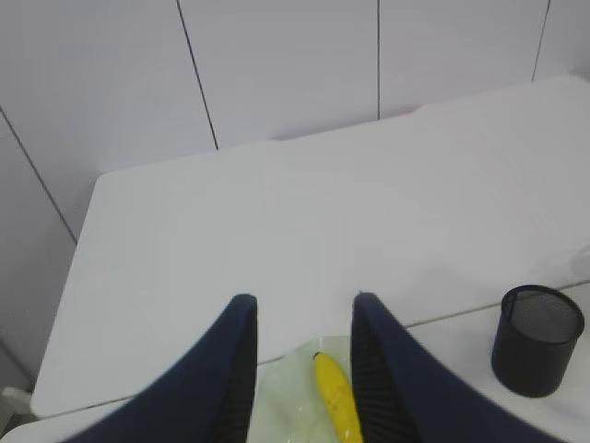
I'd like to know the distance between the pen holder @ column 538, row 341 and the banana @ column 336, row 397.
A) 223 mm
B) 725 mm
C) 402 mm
A

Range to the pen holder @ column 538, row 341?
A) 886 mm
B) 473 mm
B

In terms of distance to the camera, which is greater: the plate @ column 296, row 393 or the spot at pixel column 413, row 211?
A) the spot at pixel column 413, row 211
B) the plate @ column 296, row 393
A

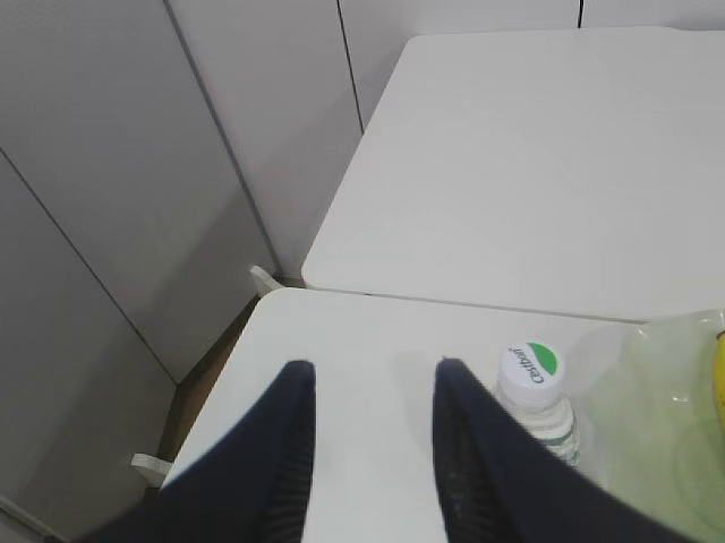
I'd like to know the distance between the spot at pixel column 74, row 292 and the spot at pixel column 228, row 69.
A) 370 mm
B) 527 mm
B

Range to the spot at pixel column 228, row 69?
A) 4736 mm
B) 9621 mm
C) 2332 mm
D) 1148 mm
D

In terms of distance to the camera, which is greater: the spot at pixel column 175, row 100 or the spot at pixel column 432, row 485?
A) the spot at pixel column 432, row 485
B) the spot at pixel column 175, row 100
B

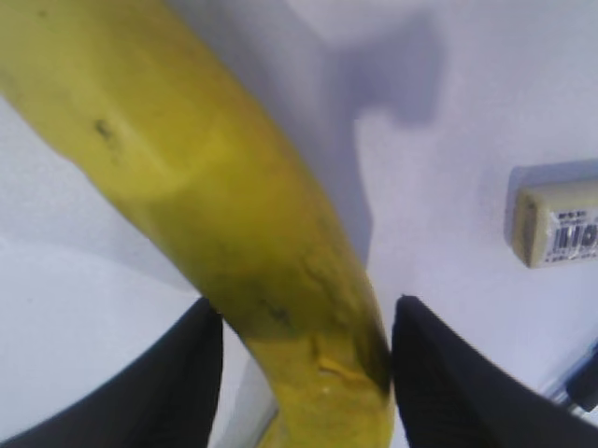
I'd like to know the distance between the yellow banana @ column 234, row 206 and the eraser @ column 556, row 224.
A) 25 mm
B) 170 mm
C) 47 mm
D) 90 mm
D

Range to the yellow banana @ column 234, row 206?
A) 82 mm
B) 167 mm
A

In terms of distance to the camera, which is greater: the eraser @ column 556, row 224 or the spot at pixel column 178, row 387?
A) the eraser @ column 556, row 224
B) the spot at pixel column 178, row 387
A

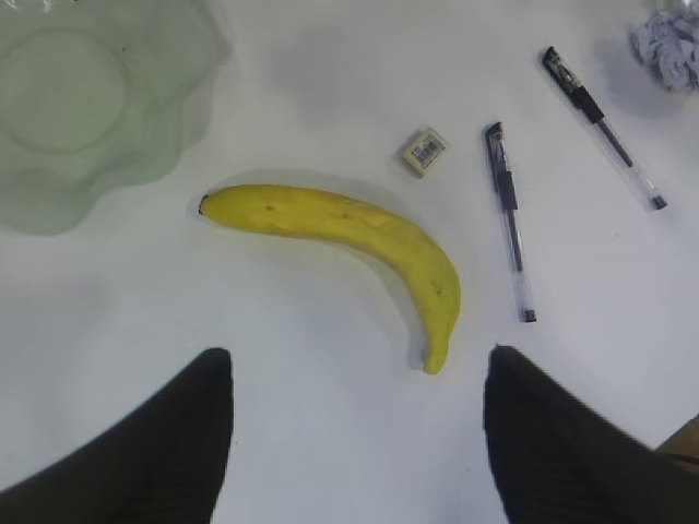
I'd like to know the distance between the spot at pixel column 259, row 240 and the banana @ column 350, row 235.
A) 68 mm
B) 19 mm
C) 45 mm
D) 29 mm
A

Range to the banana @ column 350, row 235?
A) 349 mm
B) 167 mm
A

